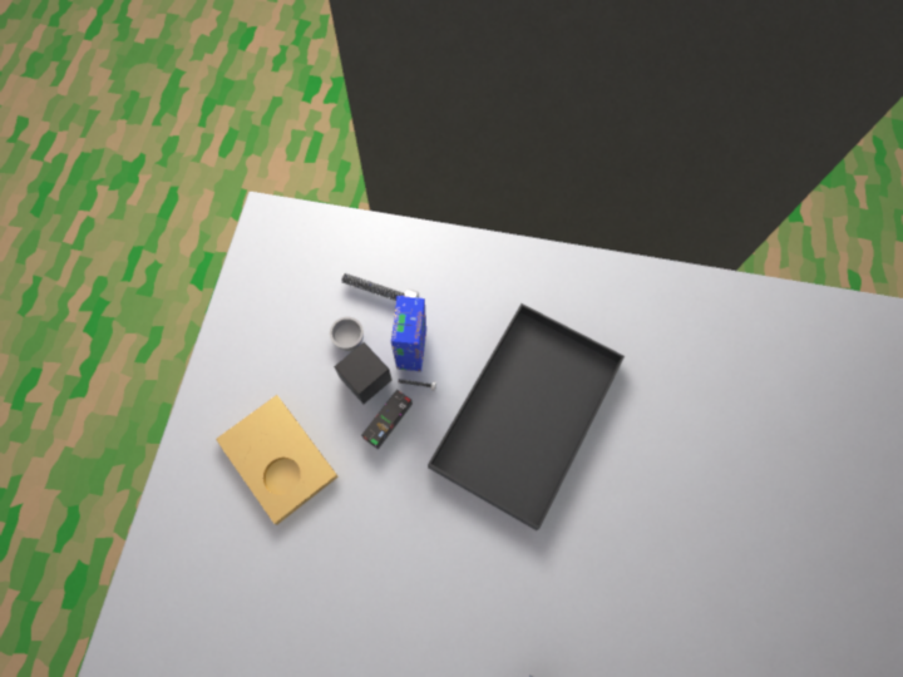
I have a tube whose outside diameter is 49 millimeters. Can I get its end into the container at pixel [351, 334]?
no
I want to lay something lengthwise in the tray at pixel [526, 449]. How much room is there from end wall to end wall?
~182 millimeters
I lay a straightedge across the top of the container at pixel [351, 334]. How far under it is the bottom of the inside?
~11 millimeters
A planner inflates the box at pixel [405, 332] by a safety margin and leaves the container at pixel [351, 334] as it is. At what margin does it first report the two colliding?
~36 millimeters
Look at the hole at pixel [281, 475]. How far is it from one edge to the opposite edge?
~34 millimeters
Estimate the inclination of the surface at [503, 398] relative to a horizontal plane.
~0°
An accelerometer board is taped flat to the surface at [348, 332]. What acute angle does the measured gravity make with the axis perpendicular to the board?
~0°
